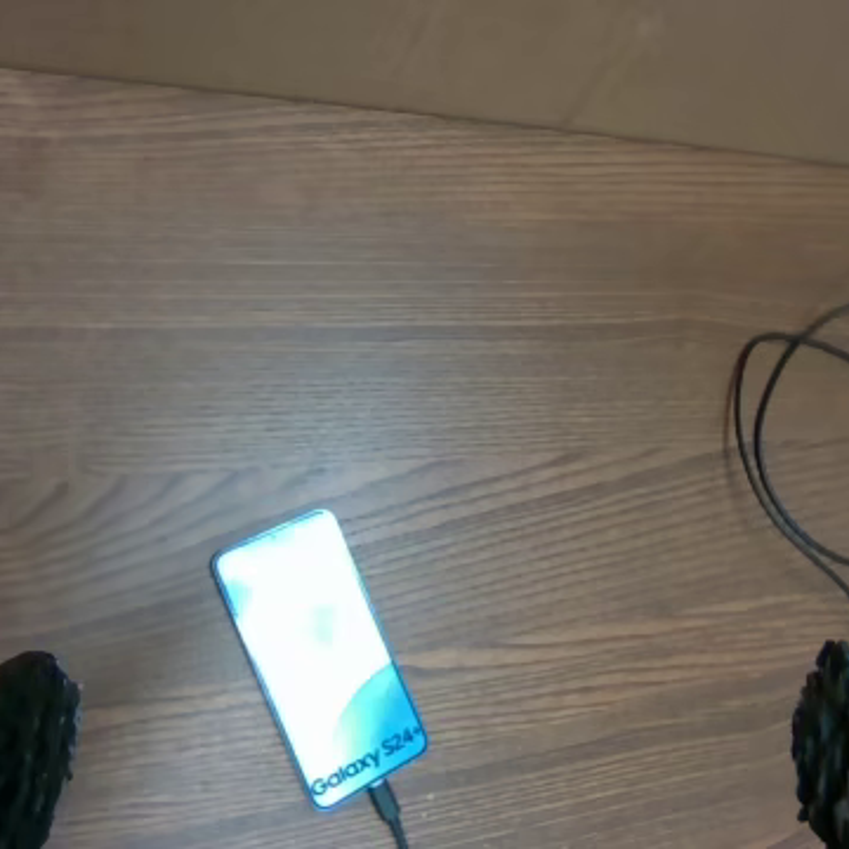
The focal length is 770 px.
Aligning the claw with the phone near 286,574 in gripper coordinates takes 95 mm to the left and 204 mm down.
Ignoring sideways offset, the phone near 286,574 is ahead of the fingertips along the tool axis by 294 mm.
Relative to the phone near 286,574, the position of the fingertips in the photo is lower.
